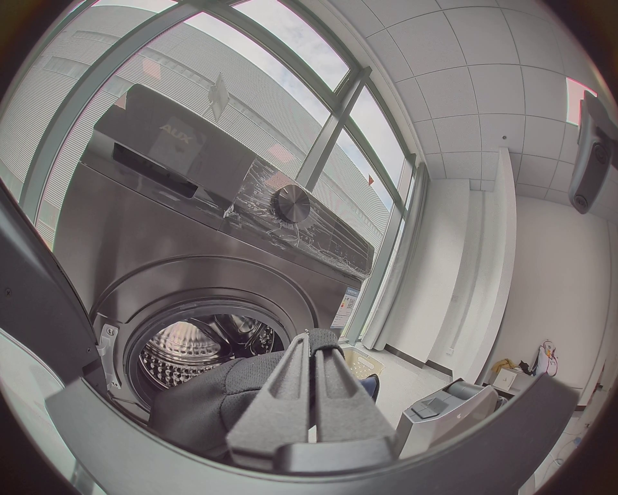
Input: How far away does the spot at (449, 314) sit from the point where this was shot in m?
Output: 1.76
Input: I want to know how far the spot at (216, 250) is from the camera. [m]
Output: 0.21
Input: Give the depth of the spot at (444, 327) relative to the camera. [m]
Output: 1.75
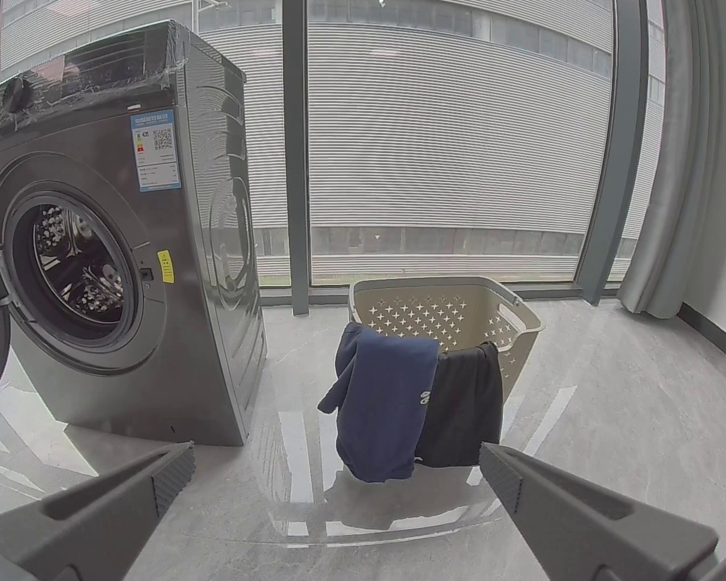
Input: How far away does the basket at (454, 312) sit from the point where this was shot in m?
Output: 0.80
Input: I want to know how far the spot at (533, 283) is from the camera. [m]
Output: 1.53
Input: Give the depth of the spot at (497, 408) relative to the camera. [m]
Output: 0.55
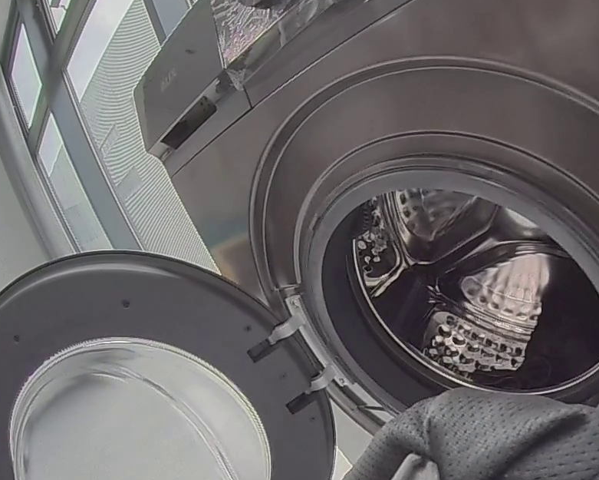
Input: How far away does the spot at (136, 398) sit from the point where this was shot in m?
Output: 0.40
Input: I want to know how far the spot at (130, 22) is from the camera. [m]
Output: 1.76
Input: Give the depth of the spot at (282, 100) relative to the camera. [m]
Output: 0.32
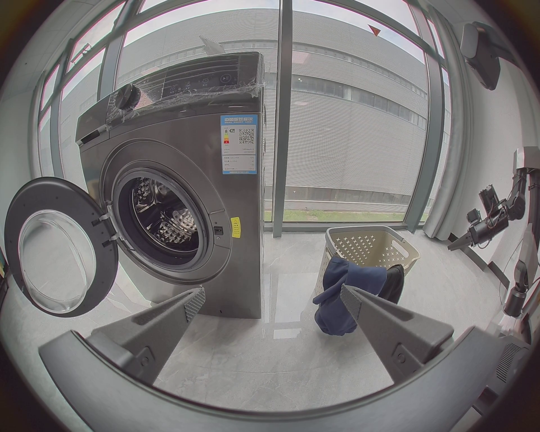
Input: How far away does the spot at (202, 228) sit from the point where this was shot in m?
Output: 0.34
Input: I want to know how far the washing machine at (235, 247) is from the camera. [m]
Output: 0.36
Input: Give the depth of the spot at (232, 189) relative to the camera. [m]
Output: 0.29
